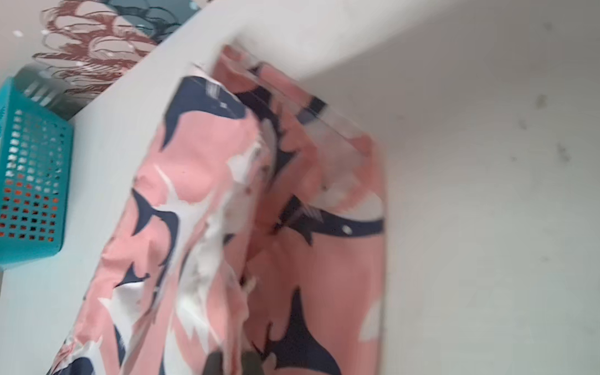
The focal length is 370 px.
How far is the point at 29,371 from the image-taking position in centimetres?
47.0

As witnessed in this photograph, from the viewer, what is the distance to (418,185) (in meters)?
0.216

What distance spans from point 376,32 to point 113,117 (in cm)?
35.0

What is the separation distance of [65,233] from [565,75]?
0.530 meters

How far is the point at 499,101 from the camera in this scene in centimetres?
20.1

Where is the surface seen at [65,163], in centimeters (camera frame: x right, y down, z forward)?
(-34.0, -3.1, 48.3)

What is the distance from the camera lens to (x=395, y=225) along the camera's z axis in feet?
0.720

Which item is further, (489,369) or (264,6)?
(264,6)

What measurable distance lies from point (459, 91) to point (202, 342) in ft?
0.582

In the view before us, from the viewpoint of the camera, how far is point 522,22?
0.200m

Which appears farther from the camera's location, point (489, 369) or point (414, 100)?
point (414, 100)

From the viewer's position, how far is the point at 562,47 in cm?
19.0

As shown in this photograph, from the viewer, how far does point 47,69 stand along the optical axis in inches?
18.03

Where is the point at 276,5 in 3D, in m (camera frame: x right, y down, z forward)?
(-0.021, -0.142, 0.303)

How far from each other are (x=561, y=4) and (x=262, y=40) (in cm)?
19.2

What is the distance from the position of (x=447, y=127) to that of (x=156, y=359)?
0.174 meters

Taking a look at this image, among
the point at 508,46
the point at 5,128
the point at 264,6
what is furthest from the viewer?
the point at 5,128

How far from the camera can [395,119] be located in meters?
0.228

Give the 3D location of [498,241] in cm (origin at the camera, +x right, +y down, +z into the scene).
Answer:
(8.7, 2.2, 19.3)

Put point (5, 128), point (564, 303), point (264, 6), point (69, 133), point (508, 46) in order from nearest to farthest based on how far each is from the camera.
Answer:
point (564, 303) → point (508, 46) → point (264, 6) → point (5, 128) → point (69, 133)

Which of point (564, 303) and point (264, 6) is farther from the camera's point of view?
point (264, 6)

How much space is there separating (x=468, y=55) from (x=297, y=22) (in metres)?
0.128

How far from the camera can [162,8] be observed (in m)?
0.395
